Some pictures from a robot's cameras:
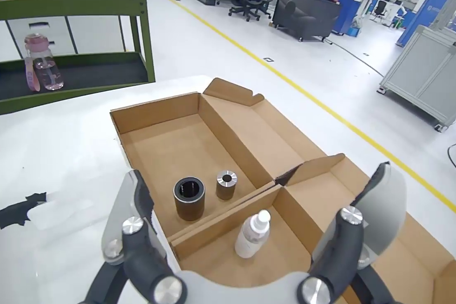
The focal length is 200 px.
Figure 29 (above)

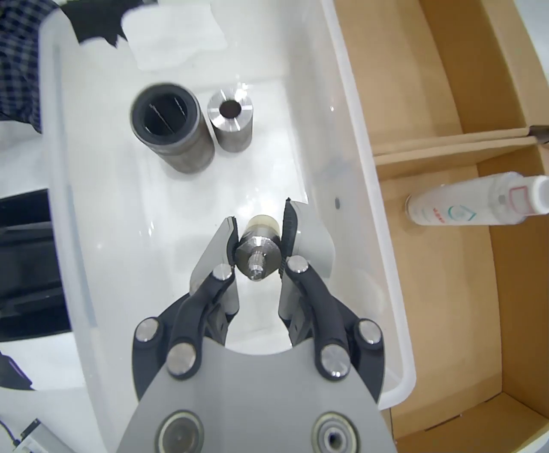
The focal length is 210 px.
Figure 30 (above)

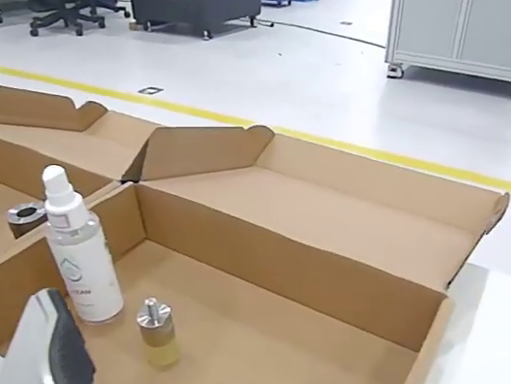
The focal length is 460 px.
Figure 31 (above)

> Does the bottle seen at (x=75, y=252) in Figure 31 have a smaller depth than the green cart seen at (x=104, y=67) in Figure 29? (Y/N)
Y
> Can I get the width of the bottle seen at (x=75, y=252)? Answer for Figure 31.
4.0 cm
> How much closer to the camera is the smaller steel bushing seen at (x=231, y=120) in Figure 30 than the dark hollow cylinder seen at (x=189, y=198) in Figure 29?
14.8 cm
